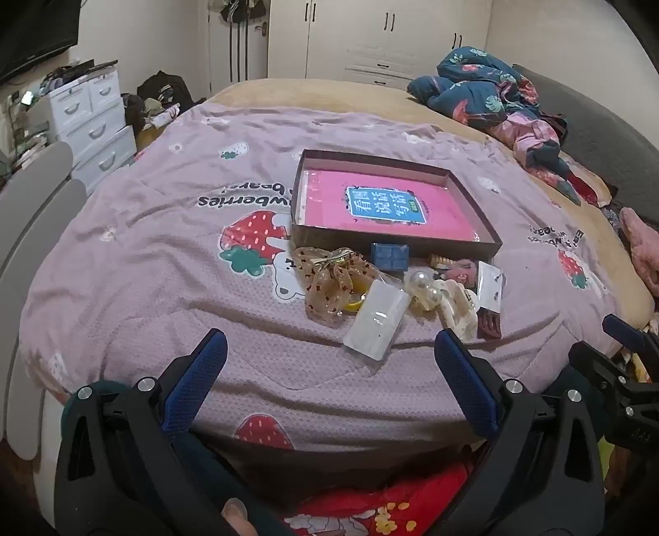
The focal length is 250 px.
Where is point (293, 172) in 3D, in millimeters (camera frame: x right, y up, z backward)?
(-63, 161, -431)

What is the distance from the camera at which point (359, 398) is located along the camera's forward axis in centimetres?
19.8

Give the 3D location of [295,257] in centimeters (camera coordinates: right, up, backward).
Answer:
(-3.8, 0.6, -28.9)

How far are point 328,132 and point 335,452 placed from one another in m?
0.62

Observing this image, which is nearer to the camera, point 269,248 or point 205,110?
point 269,248

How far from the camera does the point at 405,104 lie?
3.560ft

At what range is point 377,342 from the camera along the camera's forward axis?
22.1cm

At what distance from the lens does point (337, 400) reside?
194 mm

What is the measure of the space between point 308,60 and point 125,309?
275.6cm

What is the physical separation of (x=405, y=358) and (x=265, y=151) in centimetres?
44.2

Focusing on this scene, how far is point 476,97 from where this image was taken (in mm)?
924

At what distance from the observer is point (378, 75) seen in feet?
6.96

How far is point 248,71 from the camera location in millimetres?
2383

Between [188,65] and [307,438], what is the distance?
3417mm

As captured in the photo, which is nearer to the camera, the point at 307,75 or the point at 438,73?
the point at 438,73

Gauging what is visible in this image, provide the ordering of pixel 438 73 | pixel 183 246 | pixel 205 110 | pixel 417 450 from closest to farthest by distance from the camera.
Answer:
1. pixel 417 450
2. pixel 183 246
3. pixel 205 110
4. pixel 438 73

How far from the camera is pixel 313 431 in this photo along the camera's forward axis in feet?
0.59

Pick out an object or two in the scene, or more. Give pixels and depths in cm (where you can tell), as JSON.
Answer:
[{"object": "white packet", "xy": [377, 322], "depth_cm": 22.8}, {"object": "shallow brown box", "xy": [396, 241], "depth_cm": 29.7}, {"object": "dark red comb", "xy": [490, 328], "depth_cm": 24.5}, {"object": "lilac strawberry-print blanket", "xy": [165, 289], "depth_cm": 24.3}, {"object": "grey chair", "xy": [51, 223]}, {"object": "sheer dotted scrunchie", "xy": [334, 280], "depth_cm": 24.2}]
